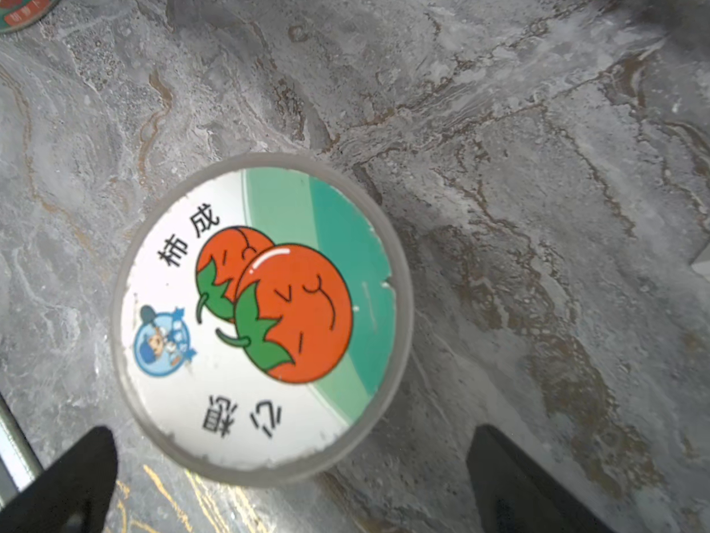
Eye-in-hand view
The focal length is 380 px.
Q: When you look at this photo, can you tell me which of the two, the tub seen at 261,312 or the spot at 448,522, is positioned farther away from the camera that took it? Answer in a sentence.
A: The spot at 448,522 lies farther out.
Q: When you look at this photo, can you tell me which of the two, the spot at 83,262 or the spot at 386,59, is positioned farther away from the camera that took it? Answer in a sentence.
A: The spot at 386,59 lies farther out.
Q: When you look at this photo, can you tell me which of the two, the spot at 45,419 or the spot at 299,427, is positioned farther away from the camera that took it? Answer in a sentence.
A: The spot at 45,419 lies farther out.
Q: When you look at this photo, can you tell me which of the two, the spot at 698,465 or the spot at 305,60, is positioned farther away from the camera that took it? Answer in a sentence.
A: The spot at 305,60 lies farther out.
